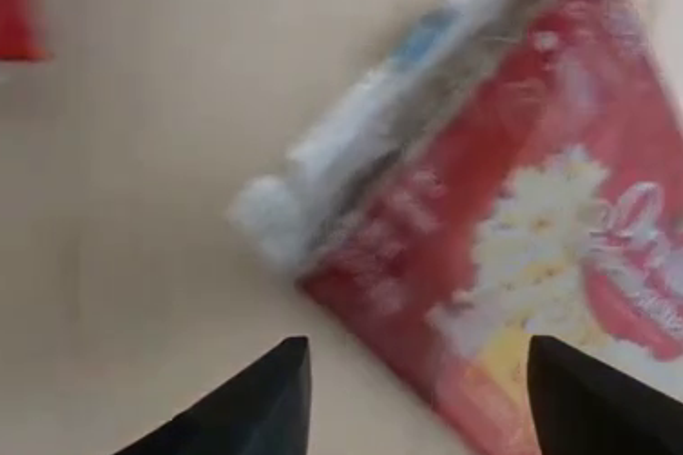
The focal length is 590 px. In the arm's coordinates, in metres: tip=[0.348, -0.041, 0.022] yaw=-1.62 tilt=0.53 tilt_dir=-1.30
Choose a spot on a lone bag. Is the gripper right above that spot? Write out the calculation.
Lone bag: pixel (557, 236)
Where the gripper would land: (386, 334)
Gap right in the image: about 0.048 m
Gap up in the image: about 0.016 m
Image right, in the arm's axes = (cos(yaw), sin(yaw)) = (cos(-1.62), sin(-1.62)) = (-0.049, -0.999)
Image up, in the arm's axes = (-sin(yaw), cos(yaw)) = (0.999, -0.049)
Move = gap right * image right + gap up * image up = 0.048 * (-0.049, -0.999) + 0.016 * (0.999, -0.049) = (0.014, -0.049) m
Goal = tip + move = (0.348, -0.041) + (0.014, -0.049) = (0.362, -0.090) m
Distance to move = sqrt(0.014^2 + (-0.049)^2) = 0.051 m
Lined up (within 0.02 m)? 0.051 >= 0.02, so no
